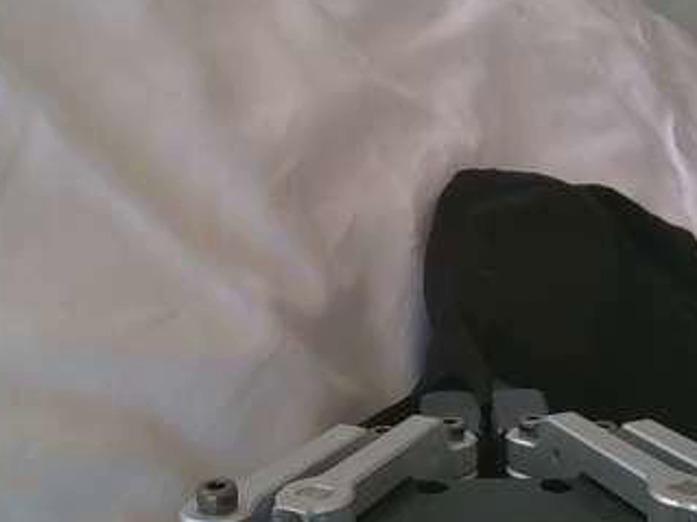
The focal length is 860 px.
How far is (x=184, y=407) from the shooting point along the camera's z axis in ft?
0.617

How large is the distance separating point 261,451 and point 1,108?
97 millimetres

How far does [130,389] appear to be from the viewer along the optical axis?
0.182m

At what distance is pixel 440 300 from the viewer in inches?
10.86

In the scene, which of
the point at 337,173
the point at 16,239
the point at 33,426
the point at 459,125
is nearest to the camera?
the point at 33,426

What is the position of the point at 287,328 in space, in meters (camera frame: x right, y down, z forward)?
(-0.015, 0.017, 0.226)

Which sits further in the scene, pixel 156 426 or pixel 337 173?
pixel 337 173

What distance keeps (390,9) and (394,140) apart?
5.45 inches

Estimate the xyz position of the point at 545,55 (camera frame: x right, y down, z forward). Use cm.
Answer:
(14.2, -14.8, 60.2)

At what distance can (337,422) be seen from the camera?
0.217m

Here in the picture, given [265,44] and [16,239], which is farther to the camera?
[265,44]

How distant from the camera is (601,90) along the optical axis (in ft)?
2.091

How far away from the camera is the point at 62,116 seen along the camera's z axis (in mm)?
213

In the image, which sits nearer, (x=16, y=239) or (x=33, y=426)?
(x=33, y=426)

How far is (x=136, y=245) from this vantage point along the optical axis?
0.206 metres

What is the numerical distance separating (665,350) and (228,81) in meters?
0.212

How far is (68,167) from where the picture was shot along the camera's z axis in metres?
0.205

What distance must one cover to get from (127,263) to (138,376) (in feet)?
0.097

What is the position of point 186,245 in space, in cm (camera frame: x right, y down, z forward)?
(-4.0, -0.4, 21.8)

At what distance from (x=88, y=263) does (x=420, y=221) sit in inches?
5.89

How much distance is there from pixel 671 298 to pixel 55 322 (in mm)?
306

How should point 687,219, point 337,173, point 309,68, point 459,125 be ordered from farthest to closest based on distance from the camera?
point 687,219 > point 459,125 > point 309,68 > point 337,173

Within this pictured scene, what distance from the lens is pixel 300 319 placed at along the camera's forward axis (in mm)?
232
